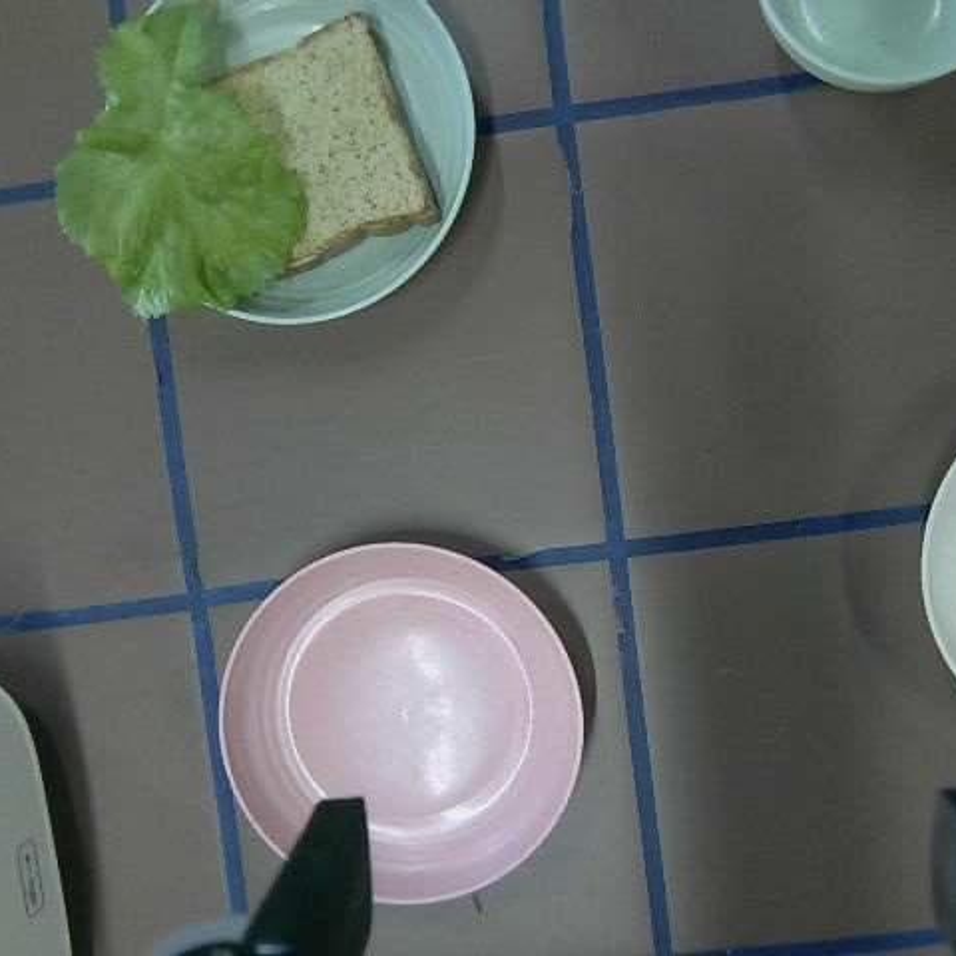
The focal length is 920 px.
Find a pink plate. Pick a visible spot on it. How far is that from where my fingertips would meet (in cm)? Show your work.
Where the fingertips would meet: pixel (644, 812), depth ≈ 16.0 cm
Pink plate: pixel (397, 678), depth ≈ 52.3 cm
Forward = object depth − fingertip depth = 52.3 − 16.0 = 36.3 cm
Right of the fingertips ≈ -11.2 cm
Down from the fingertips ≈ 5.4 cm
Straight-line distance = √(forward² + right² + down²) = √(36.3² + (-11.2)² + 5.4²) = 38.4 cm
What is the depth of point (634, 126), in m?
0.51
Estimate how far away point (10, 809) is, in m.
0.50
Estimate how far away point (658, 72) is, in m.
0.50
